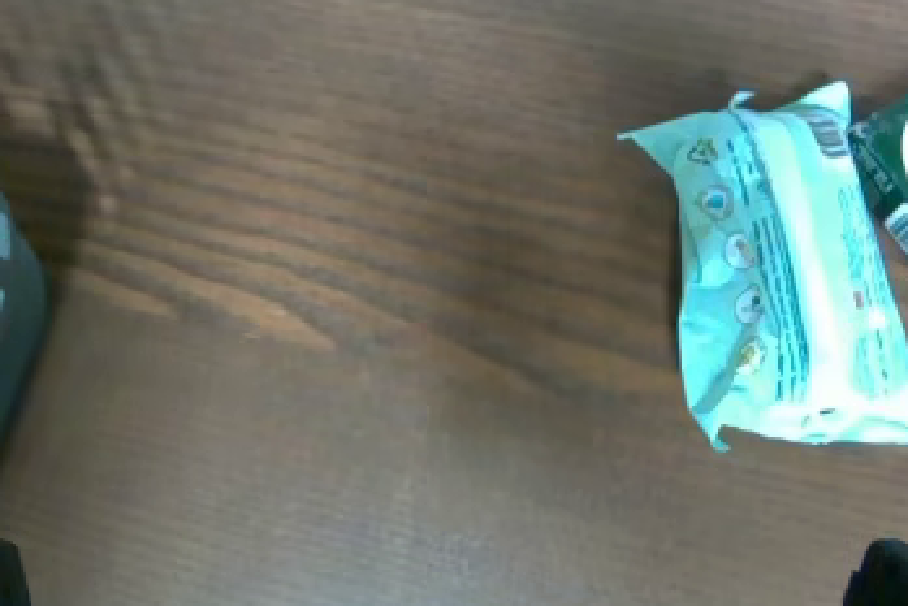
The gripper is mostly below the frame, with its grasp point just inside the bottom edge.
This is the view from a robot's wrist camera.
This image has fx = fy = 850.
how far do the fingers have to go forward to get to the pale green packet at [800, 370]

roughly 14.2 cm

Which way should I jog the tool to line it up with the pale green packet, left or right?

right

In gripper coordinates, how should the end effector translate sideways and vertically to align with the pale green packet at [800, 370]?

10.8 cm right / 5.7 cm down

